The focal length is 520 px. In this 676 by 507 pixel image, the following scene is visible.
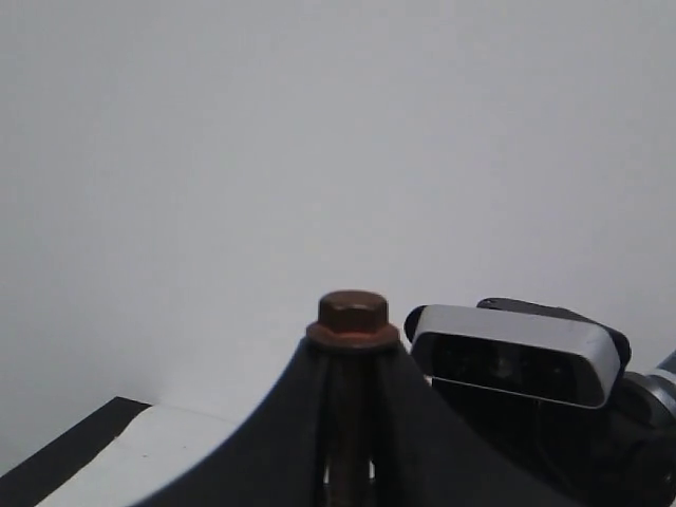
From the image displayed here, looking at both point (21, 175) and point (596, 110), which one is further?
point (21, 175)

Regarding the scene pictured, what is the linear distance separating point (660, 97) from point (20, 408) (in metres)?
0.96

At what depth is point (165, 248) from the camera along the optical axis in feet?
2.30

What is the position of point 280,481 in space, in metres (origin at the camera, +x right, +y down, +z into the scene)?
(-0.007, 0.031, 0.065)

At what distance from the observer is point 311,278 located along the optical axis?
667mm

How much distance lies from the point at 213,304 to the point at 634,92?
21.79 inches

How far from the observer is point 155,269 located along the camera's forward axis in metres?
0.71

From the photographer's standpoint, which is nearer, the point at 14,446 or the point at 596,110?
the point at 596,110

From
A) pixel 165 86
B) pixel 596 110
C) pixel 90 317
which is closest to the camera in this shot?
pixel 596 110

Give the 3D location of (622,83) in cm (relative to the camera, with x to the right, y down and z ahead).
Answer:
(28.3, -14.7, 52.6)

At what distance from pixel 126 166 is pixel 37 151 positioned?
0.13m

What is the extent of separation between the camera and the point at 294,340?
69.7 centimetres

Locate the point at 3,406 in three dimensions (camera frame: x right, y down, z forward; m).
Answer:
(-0.526, 0.275, 0.826)

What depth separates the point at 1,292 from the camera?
0.78 m

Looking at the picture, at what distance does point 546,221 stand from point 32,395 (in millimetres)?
789

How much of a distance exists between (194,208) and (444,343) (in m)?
0.53

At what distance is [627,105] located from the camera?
530mm

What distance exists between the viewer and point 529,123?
1.827 feet

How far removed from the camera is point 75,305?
762 millimetres

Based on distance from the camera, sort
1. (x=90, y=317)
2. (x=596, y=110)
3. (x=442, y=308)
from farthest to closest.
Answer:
1. (x=90, y=317)
2. (x=596, y=110)
3. (x=442, y=308)

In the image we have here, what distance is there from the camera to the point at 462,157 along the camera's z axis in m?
0.58

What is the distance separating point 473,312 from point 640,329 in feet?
1.57

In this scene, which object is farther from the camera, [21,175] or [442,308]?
[21,175]
